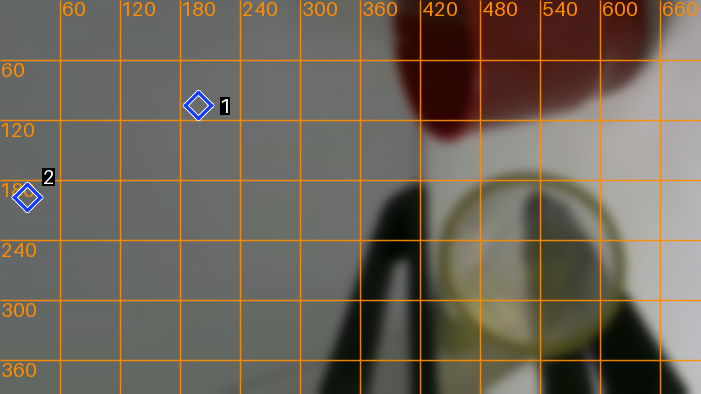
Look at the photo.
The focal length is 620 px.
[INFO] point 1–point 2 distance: 12.4 centimeters
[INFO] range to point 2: 43.2 centimeters
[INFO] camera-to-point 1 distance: 44.5 centimeters
